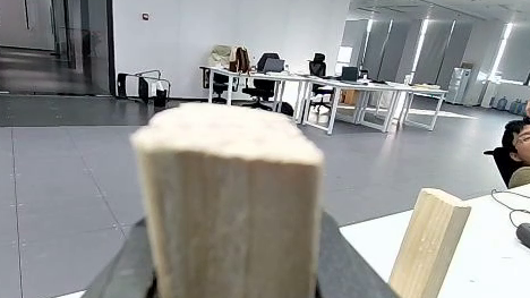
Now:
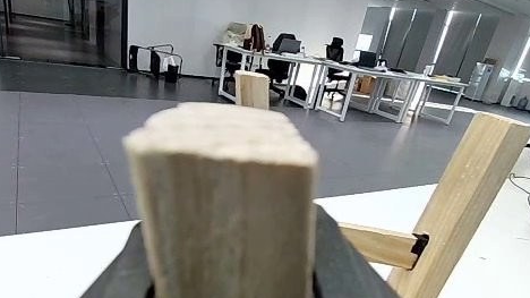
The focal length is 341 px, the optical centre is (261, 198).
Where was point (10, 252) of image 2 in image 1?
out of view
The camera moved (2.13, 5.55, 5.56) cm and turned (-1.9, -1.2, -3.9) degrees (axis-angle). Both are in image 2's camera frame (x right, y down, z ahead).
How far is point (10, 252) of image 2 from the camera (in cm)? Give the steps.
Same point in image 1: out of view, so can't triangulate
Depth ≈ 36.0 cm
